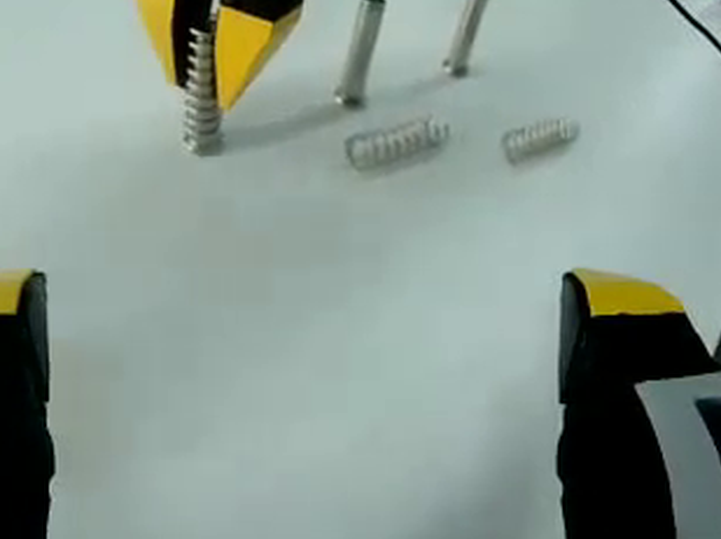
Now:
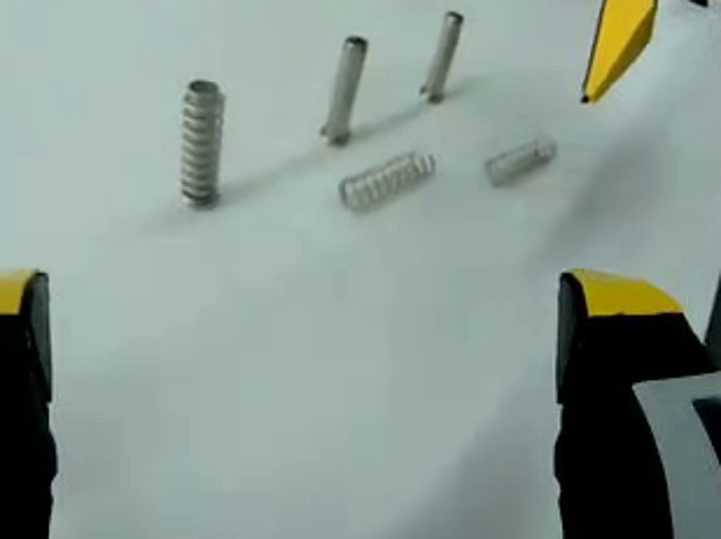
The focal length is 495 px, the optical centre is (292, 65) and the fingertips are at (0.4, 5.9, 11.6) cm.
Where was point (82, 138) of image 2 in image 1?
[98, 91]
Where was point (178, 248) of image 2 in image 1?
[182, 202]
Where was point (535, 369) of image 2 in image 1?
[533, 354]
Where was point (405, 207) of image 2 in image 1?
[415, 173]
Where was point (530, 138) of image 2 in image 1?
[552, 118]
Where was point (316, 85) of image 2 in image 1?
[335, 50]
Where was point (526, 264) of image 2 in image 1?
[535, 242]
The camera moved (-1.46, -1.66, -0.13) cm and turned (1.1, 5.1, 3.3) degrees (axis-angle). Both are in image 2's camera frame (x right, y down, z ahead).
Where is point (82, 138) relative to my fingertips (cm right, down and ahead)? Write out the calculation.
Match in image 1: (98, 91)
Lens distortion: too large to triangulate
Depth by eye ≈ 23.1 cm
Right of the camera ≈ -10.5 cm
Down from the camera ≈ 3.7 cm
From the fingertips = (right, down, depth) - fingertips = (-10.5, 3.7, 23.1) - (0.4, 5.9, 11.6) = (-10.9, -2.2, 11.5) cm
Would closing now pinch that exact spot? no
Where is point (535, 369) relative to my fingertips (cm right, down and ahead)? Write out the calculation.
Match in image 1: (533, 354)
Lens distortion: too large to triangulate
Depth by eye ≈ 14.6 cm
Right of the camera ≈ 9.3 cm
Down from the camera ≈ 11.7 cm
From the fingertips = (right, down, depth) - fingertips = (9.3, 11.7, 14.6) - (0.4, 5.9, 11.6) = (8.9, 5.8, 3.0) cm
Would closing now pinch that exact spot? no
